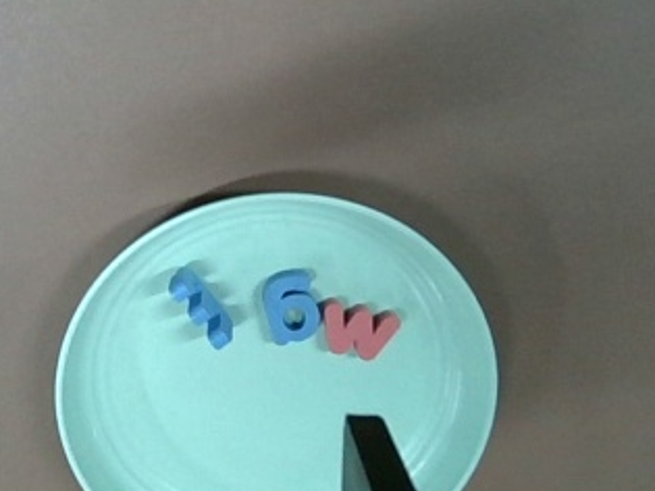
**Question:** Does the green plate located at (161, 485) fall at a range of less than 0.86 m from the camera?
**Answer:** Yes.

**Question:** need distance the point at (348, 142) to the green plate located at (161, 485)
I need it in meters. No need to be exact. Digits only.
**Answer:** 0.19

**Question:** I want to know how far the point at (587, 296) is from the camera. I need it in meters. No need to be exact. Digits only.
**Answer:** 0.41

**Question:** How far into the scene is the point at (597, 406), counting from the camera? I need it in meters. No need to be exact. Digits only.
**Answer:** 0.43

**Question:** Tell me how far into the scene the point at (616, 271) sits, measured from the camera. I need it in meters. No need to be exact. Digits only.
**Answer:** 0.41

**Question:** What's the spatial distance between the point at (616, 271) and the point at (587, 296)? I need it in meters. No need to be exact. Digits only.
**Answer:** 0.02

